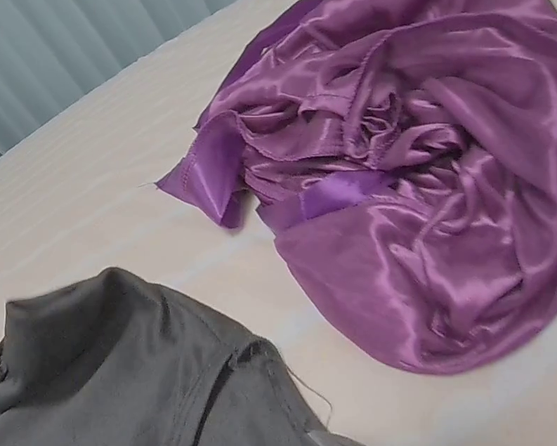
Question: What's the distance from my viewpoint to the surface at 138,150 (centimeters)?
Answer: 42.5 cm

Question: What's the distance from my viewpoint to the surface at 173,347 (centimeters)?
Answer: 18.3 cm

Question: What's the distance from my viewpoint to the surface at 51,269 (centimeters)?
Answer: 28.8 cm

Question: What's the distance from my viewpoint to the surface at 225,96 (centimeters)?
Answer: 26.9 cm

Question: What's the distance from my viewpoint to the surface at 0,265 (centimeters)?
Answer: 33.5 cm

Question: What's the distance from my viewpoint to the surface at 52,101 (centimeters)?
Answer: 116.6 cm

